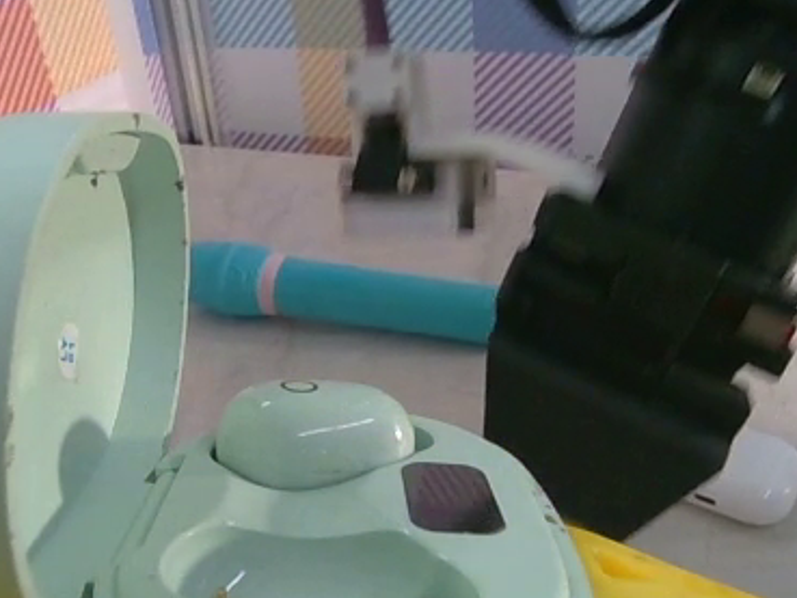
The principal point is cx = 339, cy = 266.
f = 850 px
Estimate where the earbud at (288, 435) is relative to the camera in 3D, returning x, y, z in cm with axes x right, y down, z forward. [-0.5, 1.6, 8.1]
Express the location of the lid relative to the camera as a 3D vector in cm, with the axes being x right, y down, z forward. [-1.9, 0.3, 4.8]
